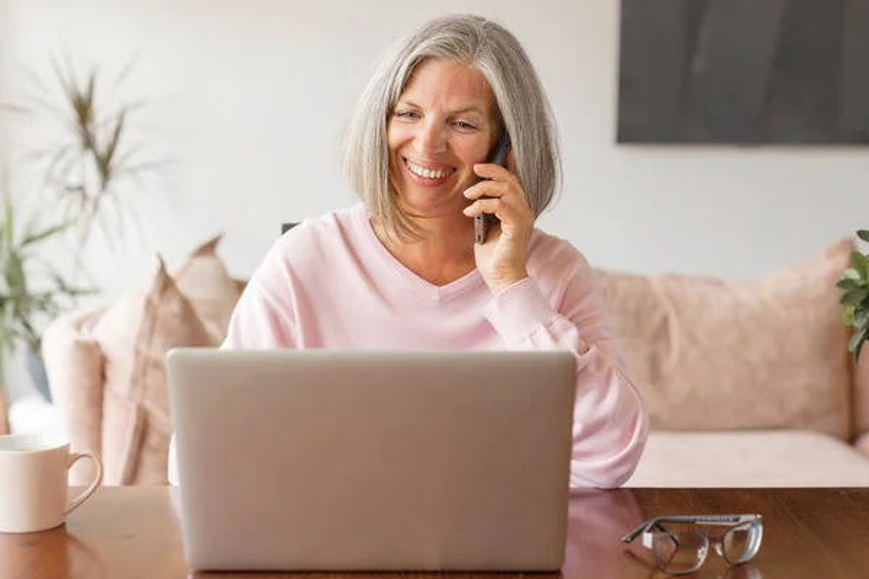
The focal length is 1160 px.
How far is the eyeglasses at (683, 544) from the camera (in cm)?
110.1
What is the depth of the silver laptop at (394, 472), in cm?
102.1
